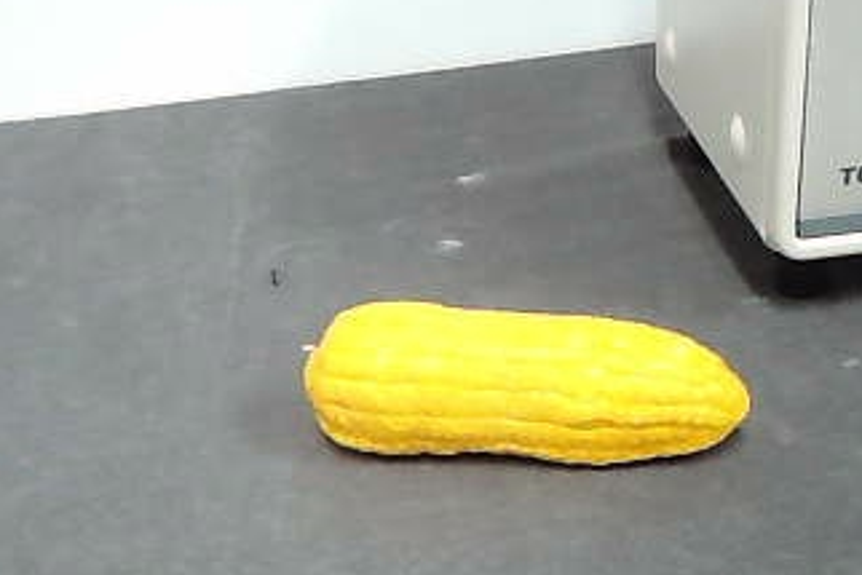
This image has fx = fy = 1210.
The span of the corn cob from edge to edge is 4.5cm.
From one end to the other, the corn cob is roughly 13.7cm.
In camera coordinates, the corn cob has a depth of 36.0cm.
